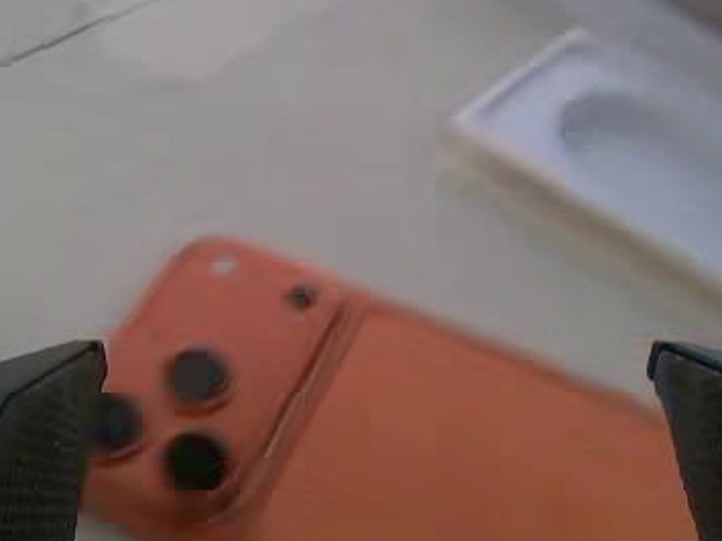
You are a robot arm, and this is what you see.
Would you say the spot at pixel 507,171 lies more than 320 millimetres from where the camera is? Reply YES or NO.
NO
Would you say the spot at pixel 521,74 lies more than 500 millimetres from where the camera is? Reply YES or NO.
NO
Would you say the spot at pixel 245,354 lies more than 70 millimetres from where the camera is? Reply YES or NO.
YES
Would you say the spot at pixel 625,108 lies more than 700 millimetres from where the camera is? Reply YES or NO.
NO
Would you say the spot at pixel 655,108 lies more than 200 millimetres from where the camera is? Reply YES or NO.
YES
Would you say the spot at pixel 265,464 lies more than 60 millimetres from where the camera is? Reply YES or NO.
YES
